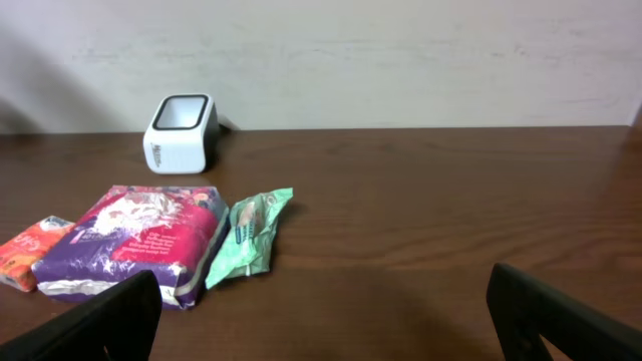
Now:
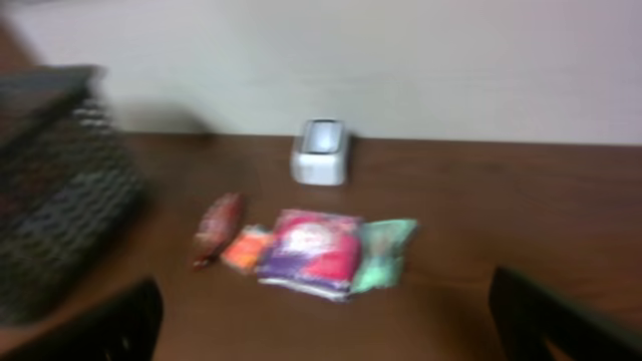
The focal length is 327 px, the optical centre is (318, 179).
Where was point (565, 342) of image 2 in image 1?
on the gripper
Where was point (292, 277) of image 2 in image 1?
[87, 270]
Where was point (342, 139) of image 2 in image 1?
[203, 113]
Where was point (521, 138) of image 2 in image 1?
[409, 124]
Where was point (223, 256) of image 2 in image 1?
out of view
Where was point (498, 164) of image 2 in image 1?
[389, 144]
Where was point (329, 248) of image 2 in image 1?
[163, 220]
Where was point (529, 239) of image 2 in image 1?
[432, 205]
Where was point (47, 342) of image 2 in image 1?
on the gripper
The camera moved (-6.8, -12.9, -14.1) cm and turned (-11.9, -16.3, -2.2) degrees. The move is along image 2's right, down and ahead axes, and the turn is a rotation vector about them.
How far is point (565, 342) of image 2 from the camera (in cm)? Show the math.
In image 1: it moves with the camera, so can't triangulate
Estimated depth ≈ 6.4 cm
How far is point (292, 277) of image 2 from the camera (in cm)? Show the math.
In image 1: (87, 270)
Lens distortion: small
With the camera's turn undone = (87, 270) rotated by (11.9, 16.3, 2.2) degrees = (209, 186)
Parallax in y = 186 - 277 = -91 px
Pixels from centre = 186 - 179 = 7 px
Depth = (focal length · move down - pixels from centre · move ahead) / parallax = (327 · (-12.9) - 7 · (-14.1)) / (-91) = (-4218.3 - (-98.7)) / (-91) = -4119.6 / (-91) = 45.3 cm
